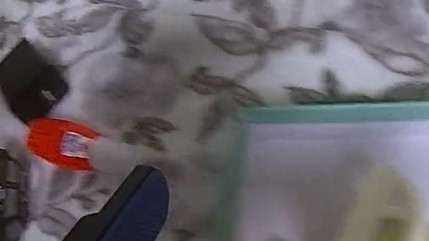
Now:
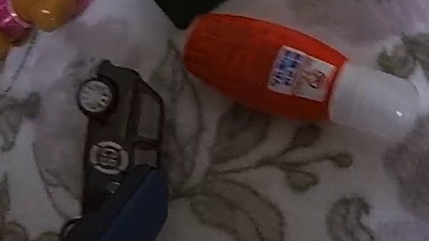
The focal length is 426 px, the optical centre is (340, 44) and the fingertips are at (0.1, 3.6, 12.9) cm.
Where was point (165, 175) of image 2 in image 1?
[25, 209]
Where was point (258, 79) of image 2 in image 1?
[58, 150]
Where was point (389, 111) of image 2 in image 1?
[124, 163]
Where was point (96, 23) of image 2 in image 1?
out of view
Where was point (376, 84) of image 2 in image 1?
[118, 149]
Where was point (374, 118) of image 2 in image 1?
[117, 167]
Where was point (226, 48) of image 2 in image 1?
[43, 136]
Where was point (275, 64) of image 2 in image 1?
[62, 141]
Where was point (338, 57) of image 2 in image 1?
[98, 135]
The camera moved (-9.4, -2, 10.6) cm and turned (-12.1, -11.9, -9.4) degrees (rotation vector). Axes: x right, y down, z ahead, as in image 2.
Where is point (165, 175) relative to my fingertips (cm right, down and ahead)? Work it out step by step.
Same point in image 1: (25, 209)
Lens distortion: too large to triangulate
Estimated depth: about 13.2 cm
Right of the camera: about -6.0 cm
Down from the camera: about 4.5 cm
Offset = (right, down, depth) - fingertips = (-6.0, 4.5, 13.2) - (0.1, 3.6, 12.9) = (-6.1, 0.9, 0.3) cm
Between the fingers? no
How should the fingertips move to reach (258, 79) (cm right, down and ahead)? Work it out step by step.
Same point in image 1: (58, 150)
Lens distortion: too large to triangulate
Estimated depth: about 12.6 cm
Right of the camera = (x - centre x) * depth / focal length = (258 - 340) * 12.6 / 426 = -2.4 cm
Down from the camera = (y - centre y) * depth / focal length = (79 - 44) * 12.6 / 426 = 1.0 cm
Offset = (right, down, depth) - fingertips = (-2.4, 1.0, 12.6) - (0.1, 3.6, 12.9) = (-2.5, -2.6, -0.3) cm
Between the fingers? no
